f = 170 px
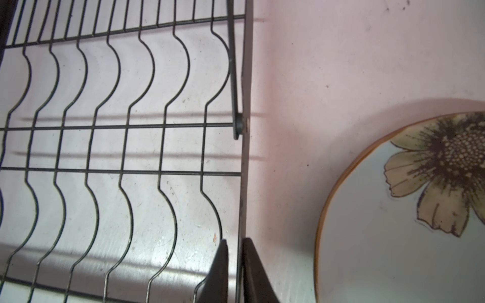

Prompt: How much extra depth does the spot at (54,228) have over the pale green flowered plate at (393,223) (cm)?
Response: 3.3 centimeters

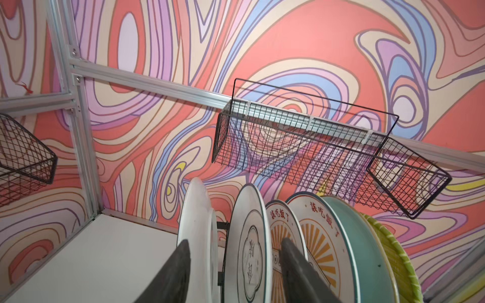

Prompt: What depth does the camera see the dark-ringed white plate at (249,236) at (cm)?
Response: 26.8 centimeters

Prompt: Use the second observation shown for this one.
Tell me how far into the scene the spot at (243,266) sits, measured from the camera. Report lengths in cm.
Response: 26.5 centimeters

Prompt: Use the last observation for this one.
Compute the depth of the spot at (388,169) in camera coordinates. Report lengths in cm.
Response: 45.8 centimeters

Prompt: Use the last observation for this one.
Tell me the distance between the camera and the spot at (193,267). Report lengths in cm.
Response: 13.8 centimeters

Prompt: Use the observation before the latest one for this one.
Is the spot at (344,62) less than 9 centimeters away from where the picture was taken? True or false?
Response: False

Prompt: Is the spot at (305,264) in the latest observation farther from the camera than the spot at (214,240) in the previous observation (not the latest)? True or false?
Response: False

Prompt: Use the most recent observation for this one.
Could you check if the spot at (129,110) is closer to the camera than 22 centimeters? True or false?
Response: False

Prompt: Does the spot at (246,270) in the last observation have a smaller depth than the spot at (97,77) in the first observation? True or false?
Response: False

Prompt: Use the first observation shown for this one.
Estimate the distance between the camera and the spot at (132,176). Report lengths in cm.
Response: 14.6 centimeters

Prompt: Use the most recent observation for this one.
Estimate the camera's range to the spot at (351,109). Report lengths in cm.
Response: 42.1 centimeters

